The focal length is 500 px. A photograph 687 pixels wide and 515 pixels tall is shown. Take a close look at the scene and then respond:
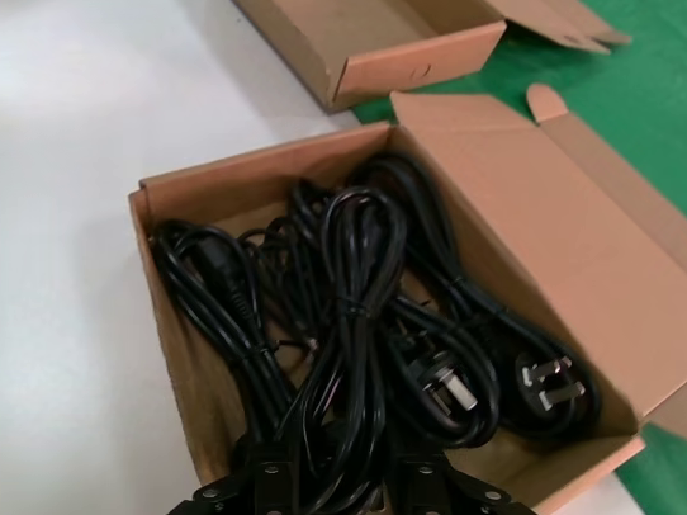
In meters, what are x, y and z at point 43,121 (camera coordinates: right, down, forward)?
(-0.230, -0.104, 0.371)

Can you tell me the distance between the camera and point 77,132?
37.1 cm

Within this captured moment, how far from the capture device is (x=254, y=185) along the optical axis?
332mm

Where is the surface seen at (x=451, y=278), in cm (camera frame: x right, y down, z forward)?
(6.6, 1.3, 30.3)

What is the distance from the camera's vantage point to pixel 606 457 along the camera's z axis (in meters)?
0.22

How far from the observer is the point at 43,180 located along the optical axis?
341mm

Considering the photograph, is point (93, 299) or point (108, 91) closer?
point (93, 299)

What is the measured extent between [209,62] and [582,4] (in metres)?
0.45

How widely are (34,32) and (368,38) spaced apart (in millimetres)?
302

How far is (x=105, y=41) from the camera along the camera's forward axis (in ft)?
1.42

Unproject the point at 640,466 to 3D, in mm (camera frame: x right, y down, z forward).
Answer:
(176, 124, 296)

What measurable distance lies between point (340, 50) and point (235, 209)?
8.56 inches

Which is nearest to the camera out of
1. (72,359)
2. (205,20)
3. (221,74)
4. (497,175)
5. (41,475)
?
(41,475)

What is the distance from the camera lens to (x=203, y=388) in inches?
10.57

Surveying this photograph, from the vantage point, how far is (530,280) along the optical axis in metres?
0.29

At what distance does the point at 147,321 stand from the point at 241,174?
0.11 meters

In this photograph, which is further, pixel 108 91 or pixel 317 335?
pixel 108 91

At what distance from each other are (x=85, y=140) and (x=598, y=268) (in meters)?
0.38

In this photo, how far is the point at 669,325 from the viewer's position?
12.74 inches

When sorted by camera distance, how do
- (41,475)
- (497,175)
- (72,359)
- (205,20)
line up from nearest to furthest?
(41,475), (72,359), (497,175), (205,20)

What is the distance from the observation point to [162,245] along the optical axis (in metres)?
0.29

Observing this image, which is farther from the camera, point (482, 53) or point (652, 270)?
point (482, 53)

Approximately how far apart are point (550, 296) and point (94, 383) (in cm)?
26.2
